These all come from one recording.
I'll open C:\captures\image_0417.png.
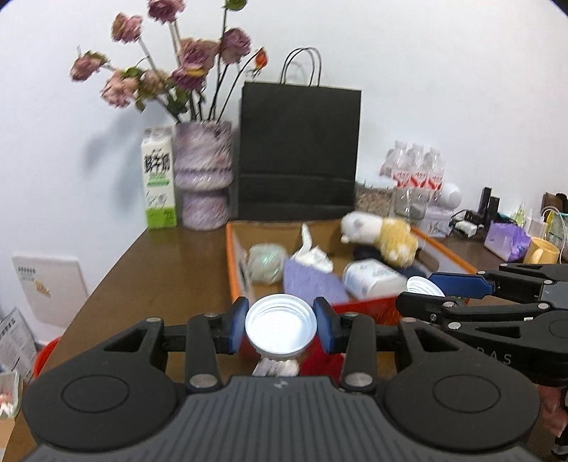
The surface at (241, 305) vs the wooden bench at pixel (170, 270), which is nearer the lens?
The surface at (241, 305), I think.
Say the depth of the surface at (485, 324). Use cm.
That's 9.6 cm.
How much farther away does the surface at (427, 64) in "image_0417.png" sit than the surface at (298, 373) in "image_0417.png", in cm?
That's about 33.2 cm.
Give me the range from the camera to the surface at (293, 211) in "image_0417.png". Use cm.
Looks like 58.4 cm.
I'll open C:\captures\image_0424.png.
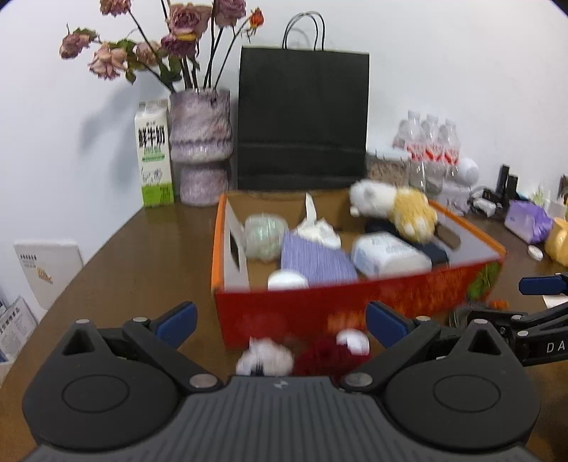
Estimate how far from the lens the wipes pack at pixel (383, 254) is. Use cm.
Approximately 28.4 cm.
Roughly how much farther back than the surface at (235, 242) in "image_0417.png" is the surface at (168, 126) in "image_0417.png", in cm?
By about 14.7 cm.
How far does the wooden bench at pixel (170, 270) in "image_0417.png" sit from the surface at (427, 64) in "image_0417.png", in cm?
About 83.8 cm apart.
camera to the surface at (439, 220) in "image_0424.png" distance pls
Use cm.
Roughly 36.5 cm.
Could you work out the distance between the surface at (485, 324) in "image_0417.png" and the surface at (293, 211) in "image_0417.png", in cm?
Just about 50.3 cm.
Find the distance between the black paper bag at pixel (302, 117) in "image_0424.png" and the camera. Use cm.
About 47.4 cm.
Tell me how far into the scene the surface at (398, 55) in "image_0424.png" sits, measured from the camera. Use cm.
The surface at (398, 55) in "image_0424.png" sits about 49.8 cm away.
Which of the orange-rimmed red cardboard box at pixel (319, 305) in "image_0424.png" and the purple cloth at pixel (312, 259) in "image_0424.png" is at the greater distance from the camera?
The purple cloth is the more distant one.
